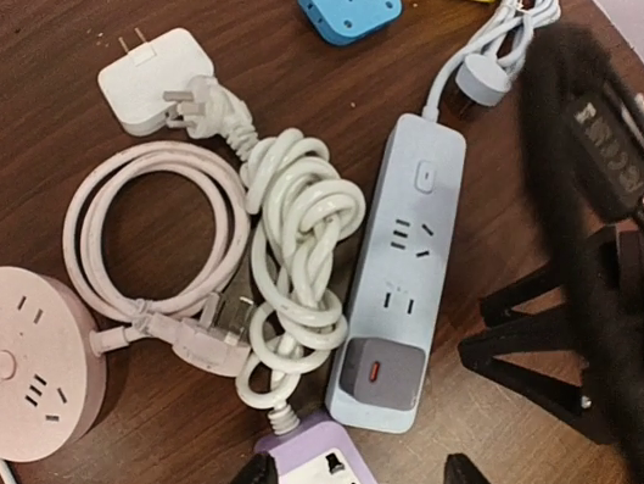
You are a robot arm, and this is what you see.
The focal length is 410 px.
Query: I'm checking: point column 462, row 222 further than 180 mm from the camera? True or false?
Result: True
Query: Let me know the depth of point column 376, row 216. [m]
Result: About 0.210 m from the camera.
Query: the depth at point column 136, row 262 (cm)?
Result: Around 21.2 cm.
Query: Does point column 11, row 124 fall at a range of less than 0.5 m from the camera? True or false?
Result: True
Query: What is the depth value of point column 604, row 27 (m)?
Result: Its depth is about 0.334 m.
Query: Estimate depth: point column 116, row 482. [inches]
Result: Estimated at 7.2 in.
